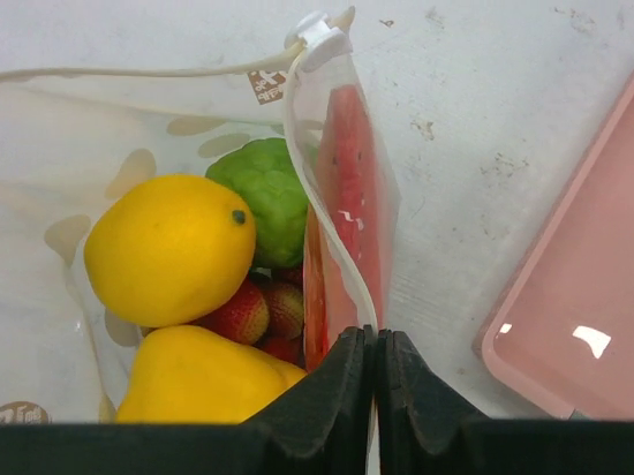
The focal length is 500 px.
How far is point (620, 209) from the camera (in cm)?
38.2
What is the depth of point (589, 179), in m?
0.39
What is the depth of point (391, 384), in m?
0.10
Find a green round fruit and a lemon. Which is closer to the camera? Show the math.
Green round fruit: at (256, 172), depth ≈ 25.5 cm
Lemon: at (172, 239), depth ≈ 20.6 cm
Compare the depths: 20.6 < 25.5
Closer: lemon
